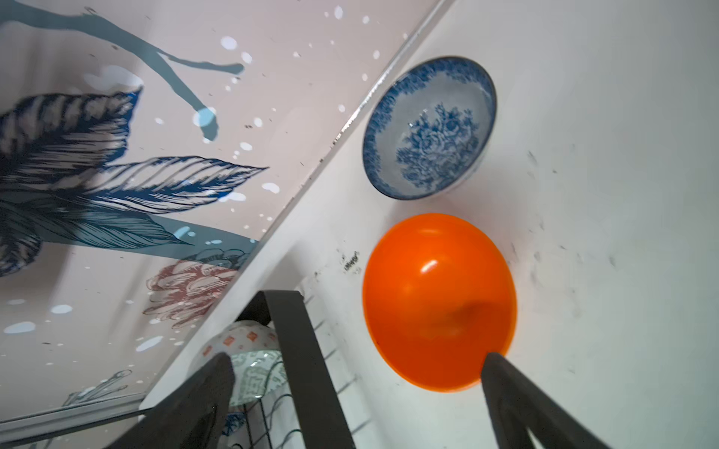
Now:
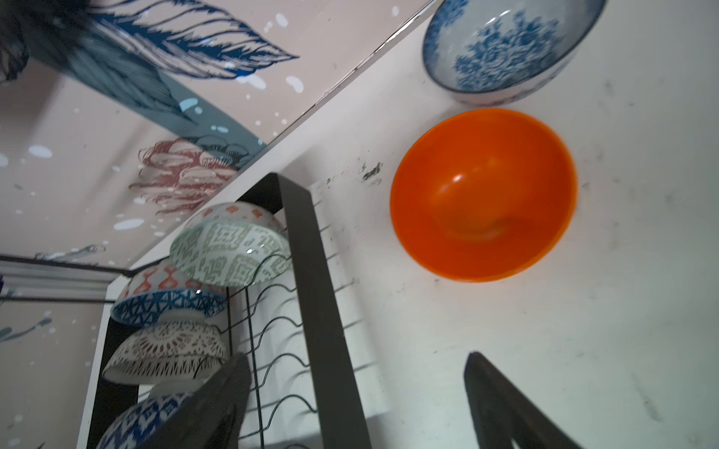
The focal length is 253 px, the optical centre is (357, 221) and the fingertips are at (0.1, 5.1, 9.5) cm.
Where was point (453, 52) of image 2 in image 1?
[393, 148]
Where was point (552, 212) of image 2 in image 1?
[501, 300]
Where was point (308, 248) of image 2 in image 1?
[303, 360]
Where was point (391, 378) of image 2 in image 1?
out of view
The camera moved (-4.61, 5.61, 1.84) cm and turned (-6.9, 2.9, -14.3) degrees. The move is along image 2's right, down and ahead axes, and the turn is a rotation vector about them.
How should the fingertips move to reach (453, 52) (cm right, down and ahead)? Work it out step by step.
Match in image 1: (393, 148)
Lens distortion: small, but non-square pixels can throw off triangulation
Depth by eye ≈ 23.8 cm
Right of the camera ≈ 9.1 cm
Down from the camera ≈ -14.9 cm
Offset = (right, down, depth) − fingertips = (9.1, -14.9, 23.8) − (0.1, 5.1, 9.5) = (9.0, -20.0, 14.3) cm
Is that point where the fingertips would close? no
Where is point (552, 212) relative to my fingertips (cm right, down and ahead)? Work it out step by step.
Match in image 1: (501, 300)
Lens distortion: small
Corrected for the turn = (501, 300) rotated by (6.9, -2.9, 14.3) degrees = (461, 296)
Parallax in x = 461 − 552 = -91 px
Pixels from centre = 461 − 357 = 104 px
Depth = (focal length × move right − pixels from centre × move ahead) ÷ parallax = (253 × (-4.61) − 104 × 1.84) ÷ (-91) = (-1166.33 − 191.36) ÷ (-91) = -1357.69 ÷ (-91) = 14.9 cm
Right of the camera = (x − centre x) × depth ÷ focal length = (552 − 357) × 14.9 ÷ 253 = 11.5 cm
Down from the camera = (y − centre y) × depth ÷ focal length = (212 − 221) × 14.9 ÷ 253 = -0.5 cm
Offset = (right, down, depth) − fingertips = (11.5, -0.5, 14.9) − (0.1, 5.1, 9.5) = (11.4, -5.6, 5.4) cm
Is that point where the fingertips would close? no
